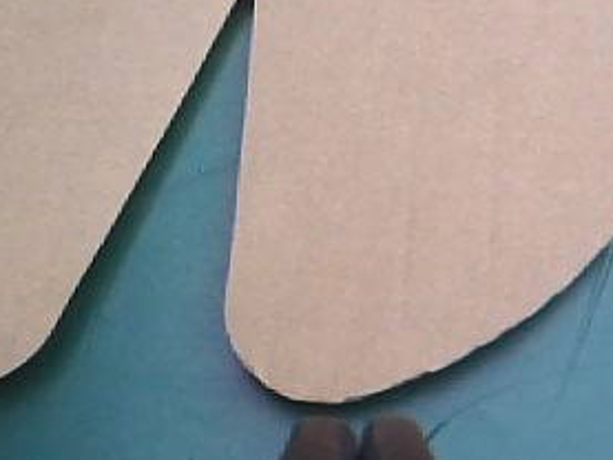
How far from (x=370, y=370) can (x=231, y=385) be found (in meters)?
0.027

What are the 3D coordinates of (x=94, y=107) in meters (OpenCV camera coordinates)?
(-0.044, -0.025, 0.226)

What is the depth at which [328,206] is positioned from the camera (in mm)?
217

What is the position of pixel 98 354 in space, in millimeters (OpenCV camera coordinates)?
(-40, 24, 215)

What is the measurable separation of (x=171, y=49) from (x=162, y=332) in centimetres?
6.0

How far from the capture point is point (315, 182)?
0.219 metres

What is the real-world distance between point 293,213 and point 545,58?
0.062 metres

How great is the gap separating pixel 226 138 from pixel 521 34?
6.6 centimetres

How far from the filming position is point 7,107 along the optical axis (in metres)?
0.228

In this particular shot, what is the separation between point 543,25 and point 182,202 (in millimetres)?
84

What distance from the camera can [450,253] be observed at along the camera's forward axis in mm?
213

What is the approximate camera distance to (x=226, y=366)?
212 millimetres

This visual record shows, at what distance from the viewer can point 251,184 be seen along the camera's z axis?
0.722 feet

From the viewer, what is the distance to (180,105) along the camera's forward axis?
0.753ft

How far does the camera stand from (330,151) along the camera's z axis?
0.726ft

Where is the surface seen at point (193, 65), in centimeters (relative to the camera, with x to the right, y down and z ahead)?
(-2.3, -3.4, 22.8)

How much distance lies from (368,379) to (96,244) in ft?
0.198

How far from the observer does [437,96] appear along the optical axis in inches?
8.83
